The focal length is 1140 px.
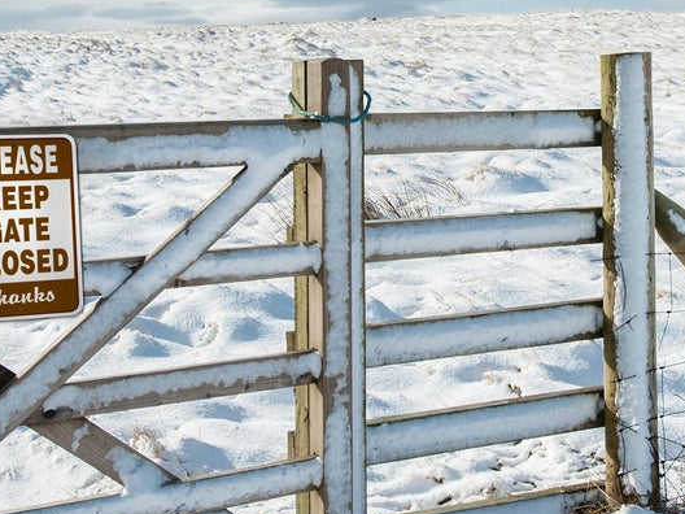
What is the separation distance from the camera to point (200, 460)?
4.84 metres

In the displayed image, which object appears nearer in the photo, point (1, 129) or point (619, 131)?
point (1, 129)

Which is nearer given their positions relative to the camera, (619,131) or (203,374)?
(203,374)

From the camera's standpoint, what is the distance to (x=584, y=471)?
4.78 m

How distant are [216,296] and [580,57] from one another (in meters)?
12.0

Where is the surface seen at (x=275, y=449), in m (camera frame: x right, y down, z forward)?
(-0.30, 0.85, 5.05)

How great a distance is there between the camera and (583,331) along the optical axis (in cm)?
419

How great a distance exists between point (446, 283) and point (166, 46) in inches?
535

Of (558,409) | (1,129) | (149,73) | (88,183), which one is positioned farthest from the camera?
(149,73)

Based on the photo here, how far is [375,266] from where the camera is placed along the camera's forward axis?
7.63 metres

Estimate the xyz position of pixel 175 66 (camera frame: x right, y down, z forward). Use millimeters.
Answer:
(-2429, -2773, 16524)

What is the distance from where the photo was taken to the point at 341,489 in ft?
11.6

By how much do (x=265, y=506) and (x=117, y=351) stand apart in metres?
1.78

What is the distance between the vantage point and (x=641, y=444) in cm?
417

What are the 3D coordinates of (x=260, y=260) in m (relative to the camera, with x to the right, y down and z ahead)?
(-0.24, 0.01, 3.34)

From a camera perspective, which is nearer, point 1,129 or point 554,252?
point 1,129

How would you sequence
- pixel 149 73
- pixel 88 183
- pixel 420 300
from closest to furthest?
1. pixel 420 300
2. pixel 88 183
3. pixel 149 73

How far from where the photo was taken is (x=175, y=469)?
4.76 metres

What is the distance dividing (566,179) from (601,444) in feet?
16.0

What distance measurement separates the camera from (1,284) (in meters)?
2.90

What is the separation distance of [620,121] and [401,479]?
167 cm

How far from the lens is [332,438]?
3.51m

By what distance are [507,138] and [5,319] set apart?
1.79 m
